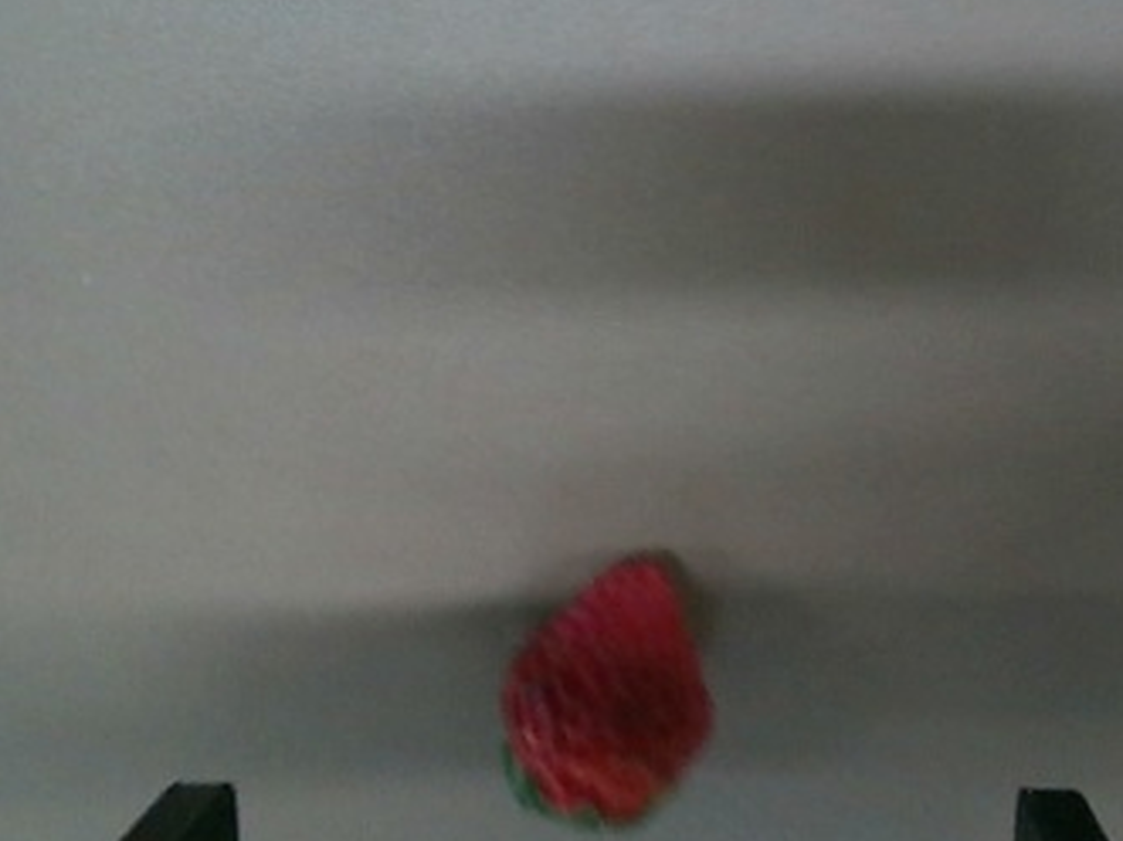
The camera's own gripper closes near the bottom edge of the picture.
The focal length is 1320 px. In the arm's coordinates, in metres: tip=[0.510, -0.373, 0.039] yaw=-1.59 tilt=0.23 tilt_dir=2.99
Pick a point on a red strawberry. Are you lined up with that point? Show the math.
Red strawberry: pixel (608, 696)
Where the gripper would land: (646, 692)
Gap right in the image ≈ -0.005 m
Gap up in the image ≈ -0.001 m
Image right, in the arm's axes = (cos(yaw), sin(yaw)) = (cos(-1.59), sin(-1.59)) = (-0.019, -1.000)
Image up, in the arm's axes = (-sin(yaw), cos(yaw)) = (1.000, -0.019)
Move = gap right * image right + gap up * image up = -0.005 * (-0.019, -1.000) + (-0.001) * (1.000, -0.019) = (-0.001, 0.005) m
Target = tip + move = (0.510, -0.373) + (-0.001, 0.005) = (0.509, -0.368) m
Distance to move = sqrt((-0.001)^2 + 0.005^2) = 0.005 m
Lined up (within 0.02 m)? 0.005 < 0.02, so yes
